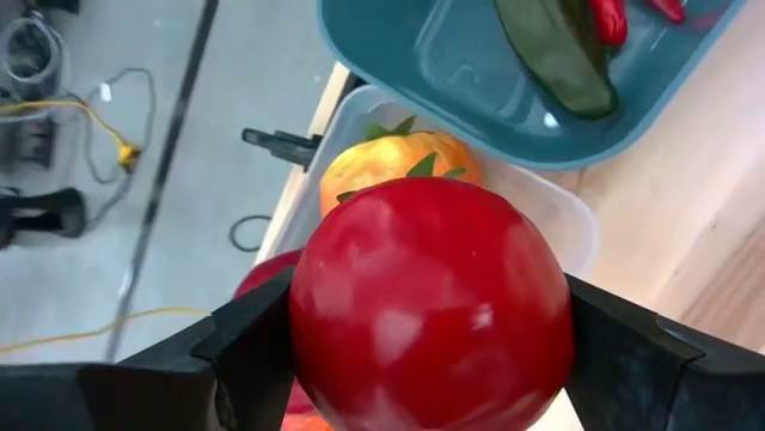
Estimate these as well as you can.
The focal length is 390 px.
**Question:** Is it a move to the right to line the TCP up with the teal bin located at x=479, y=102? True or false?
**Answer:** True

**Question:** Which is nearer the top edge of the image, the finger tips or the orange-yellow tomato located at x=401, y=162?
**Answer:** The orange-yellow tomato located at x=401, y=162

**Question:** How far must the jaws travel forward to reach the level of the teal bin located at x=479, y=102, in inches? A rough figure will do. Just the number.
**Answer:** 5

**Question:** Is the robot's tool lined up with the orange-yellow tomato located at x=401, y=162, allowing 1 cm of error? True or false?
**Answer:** False

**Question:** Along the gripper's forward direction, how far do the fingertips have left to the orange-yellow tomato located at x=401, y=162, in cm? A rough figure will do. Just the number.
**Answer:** 6

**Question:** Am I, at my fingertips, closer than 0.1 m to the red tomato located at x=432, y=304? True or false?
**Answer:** True

